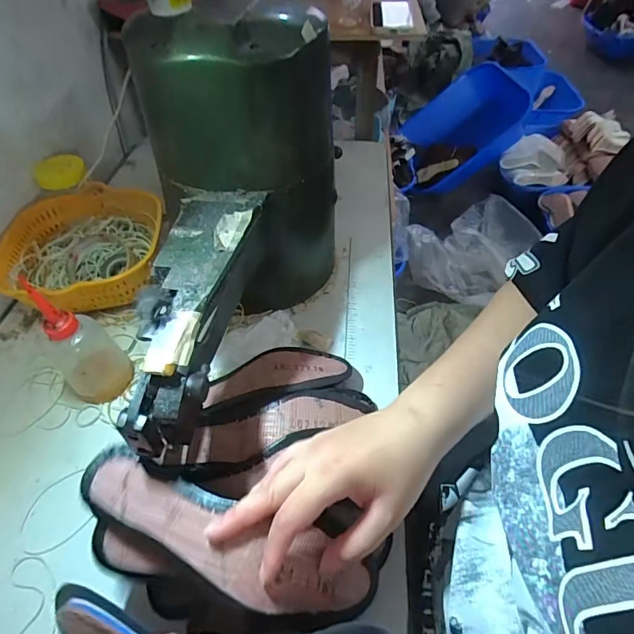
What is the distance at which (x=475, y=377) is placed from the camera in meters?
0.34

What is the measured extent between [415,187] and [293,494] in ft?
5.58

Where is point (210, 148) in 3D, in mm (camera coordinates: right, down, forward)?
(-104, -166, 401)

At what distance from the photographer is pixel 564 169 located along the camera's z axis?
62.81 inches

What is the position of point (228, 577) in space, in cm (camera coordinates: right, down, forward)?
(-5.9, 17.3, 29.4)

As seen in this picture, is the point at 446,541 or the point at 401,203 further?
the point at 401,203

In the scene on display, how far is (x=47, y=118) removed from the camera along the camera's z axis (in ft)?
2.04

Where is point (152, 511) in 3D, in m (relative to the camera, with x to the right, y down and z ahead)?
(-0.121, 0.141, 0.317)

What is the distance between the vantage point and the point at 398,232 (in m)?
1.45

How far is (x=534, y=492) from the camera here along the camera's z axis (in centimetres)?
24.7

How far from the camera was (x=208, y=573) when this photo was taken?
295 mm

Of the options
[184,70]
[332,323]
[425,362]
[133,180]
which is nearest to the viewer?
[184,70]

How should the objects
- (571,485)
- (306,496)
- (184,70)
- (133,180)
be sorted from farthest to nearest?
(133,180) → (184,70) → (306,496) → (571,485)

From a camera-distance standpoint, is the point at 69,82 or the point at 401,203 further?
the point at 401,203

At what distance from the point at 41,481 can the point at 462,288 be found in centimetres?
140.4

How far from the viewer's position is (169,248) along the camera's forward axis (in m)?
0.38

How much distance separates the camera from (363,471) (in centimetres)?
29.4

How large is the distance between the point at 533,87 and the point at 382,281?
1.96 meters

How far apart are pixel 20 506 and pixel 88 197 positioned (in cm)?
41.2

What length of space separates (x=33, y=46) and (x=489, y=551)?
2.685 ft

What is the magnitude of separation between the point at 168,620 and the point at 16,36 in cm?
73.2

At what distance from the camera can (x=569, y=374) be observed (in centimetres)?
23.3

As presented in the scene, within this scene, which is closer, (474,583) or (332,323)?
(474,583)
